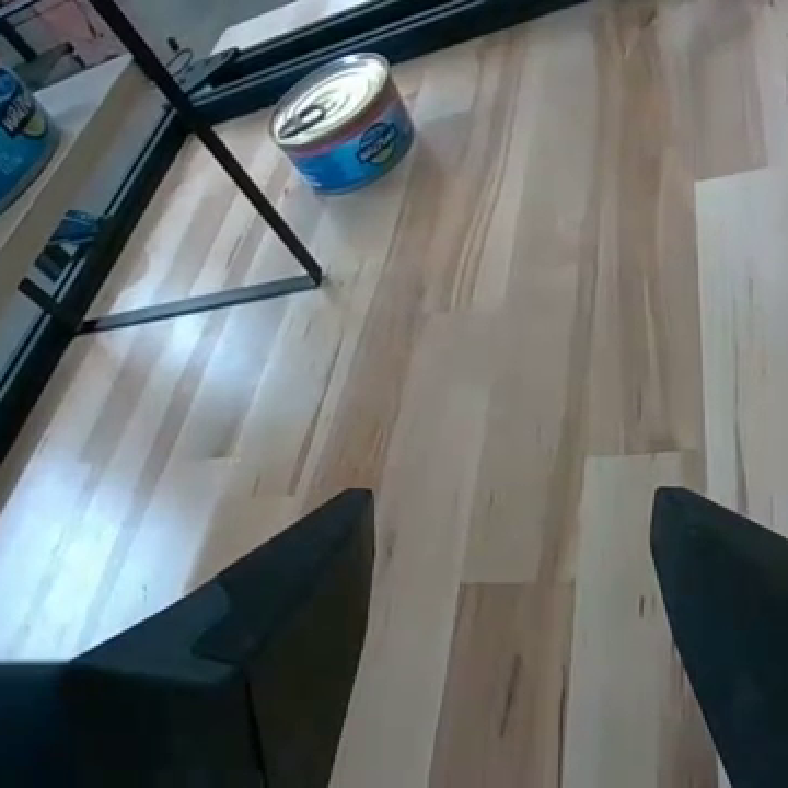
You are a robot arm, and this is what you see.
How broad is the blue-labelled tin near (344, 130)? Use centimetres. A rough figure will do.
I'd say 8 centimetres.

